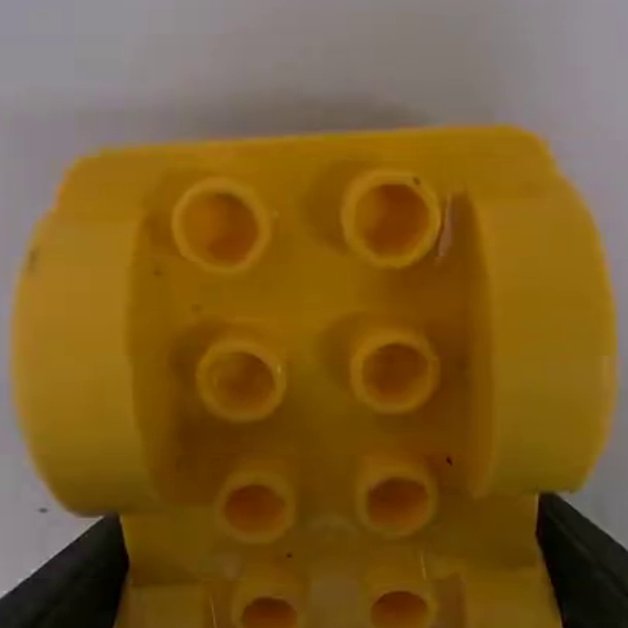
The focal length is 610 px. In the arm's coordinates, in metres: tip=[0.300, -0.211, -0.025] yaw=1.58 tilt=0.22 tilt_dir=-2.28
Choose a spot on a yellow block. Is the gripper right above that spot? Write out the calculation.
Yellow block: pixel (313, 290)
Where the gripper would land: (338, 531)
Offset right in the image ≈ 0.000 m
Offset up in the image ≈ 0.045 m
Image right, in the arm's axes = (cos(yaw), sin(yaw)) = (cos(1.58), sin(1.58)) = (-0.009, 1.000)
Image up, in the arm's axes = (-sin(yaw), cos(yaw)) = (-1.000, -0.009)
Move = offset right × image right + offset up × image up = 0.000 × (-0.009, 1.000) + 0.045 × (-1.000, -0.009) = (-0.045, 0.000) m
Target = tip + move = (0.300, -0.211) + (-0.045, 0.000) = (0.255, -0.211) m
Distance to move = √((-0.045)² + 0.000²) = 0.045 m
Lined up (within 0.02 m)? 0.045 ≥ 0.02, so no
